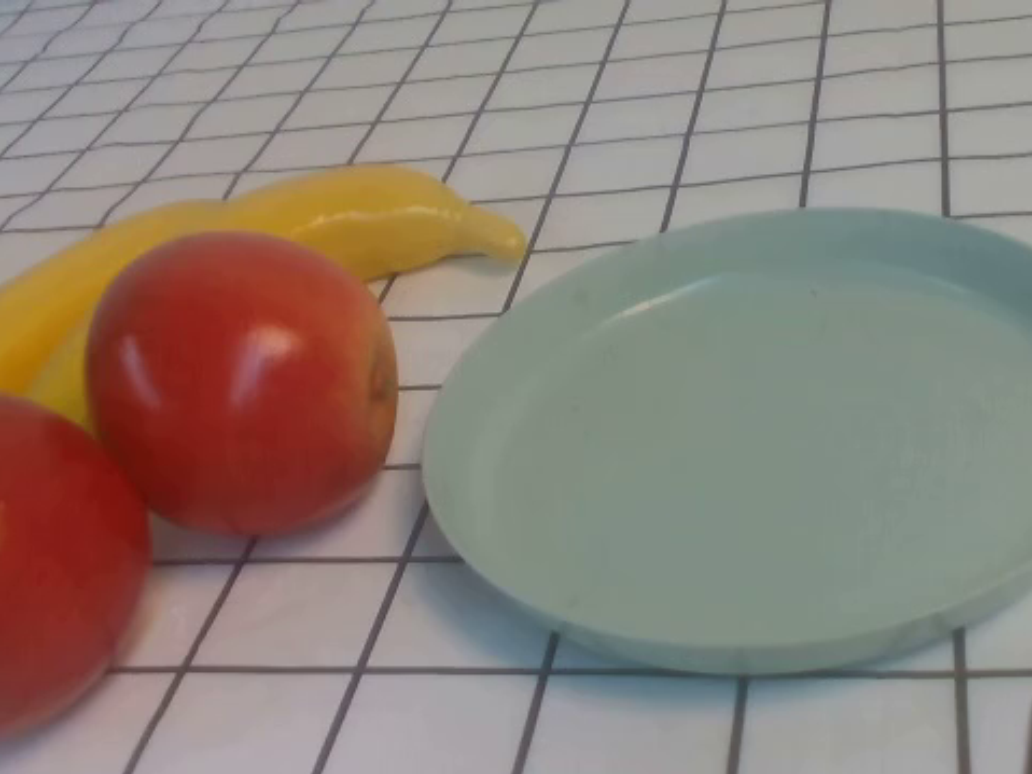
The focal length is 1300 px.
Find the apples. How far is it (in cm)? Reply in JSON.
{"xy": [22, 559], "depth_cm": 29.4}
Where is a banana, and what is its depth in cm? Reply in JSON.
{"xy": [378, 210], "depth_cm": 45.0}
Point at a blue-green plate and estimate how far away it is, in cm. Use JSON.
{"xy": [789, 432], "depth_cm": 36.9}
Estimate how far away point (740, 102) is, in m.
0.547
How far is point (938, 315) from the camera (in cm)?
39.3
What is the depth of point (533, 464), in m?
0.376
